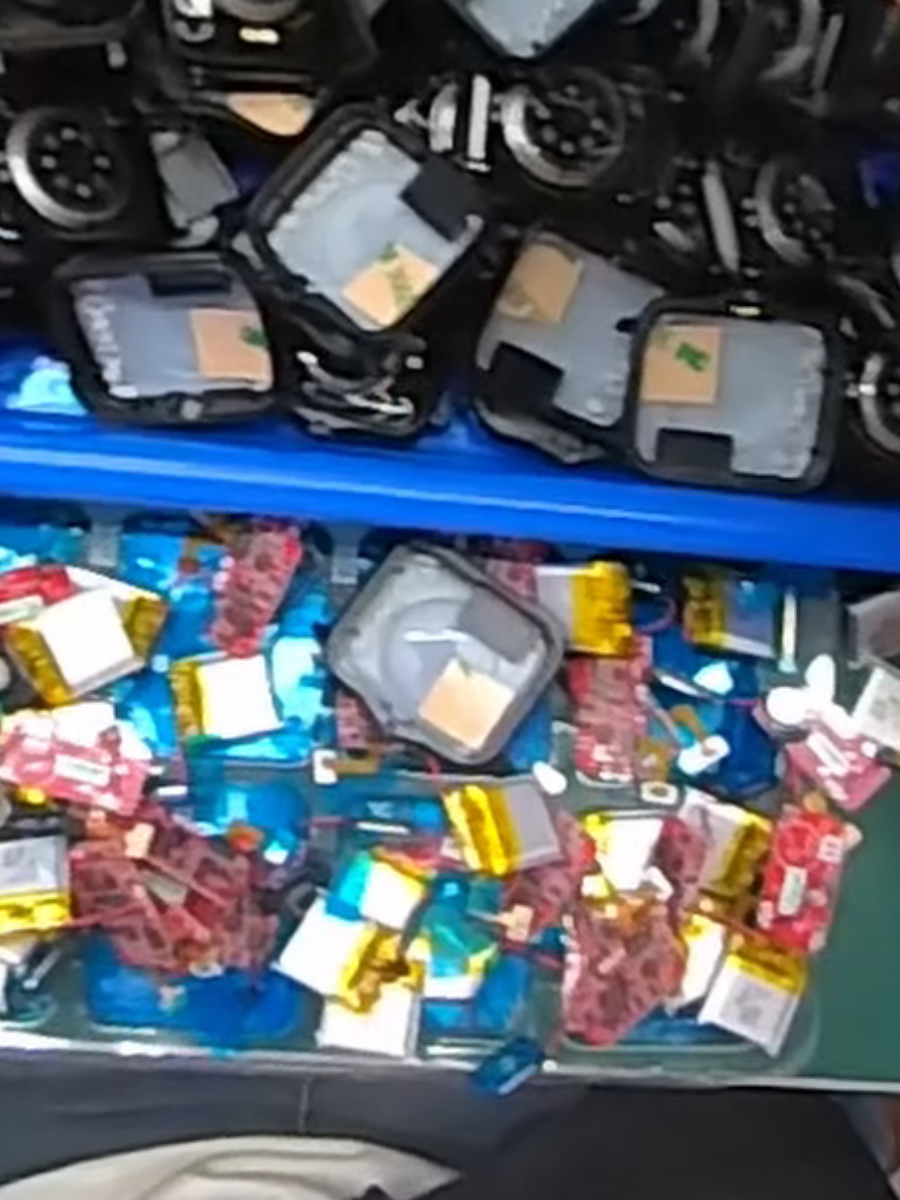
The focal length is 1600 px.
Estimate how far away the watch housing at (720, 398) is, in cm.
32.0
